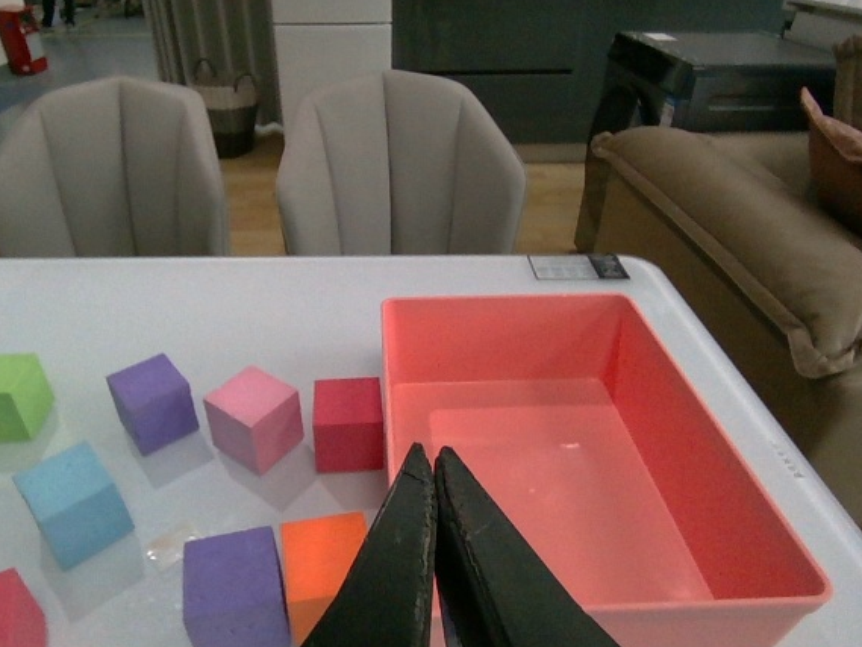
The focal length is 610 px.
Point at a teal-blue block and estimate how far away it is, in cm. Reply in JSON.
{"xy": [73, 503], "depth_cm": 44.0}
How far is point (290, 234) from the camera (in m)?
1.047
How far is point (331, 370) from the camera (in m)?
0.670
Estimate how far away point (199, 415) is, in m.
0.610
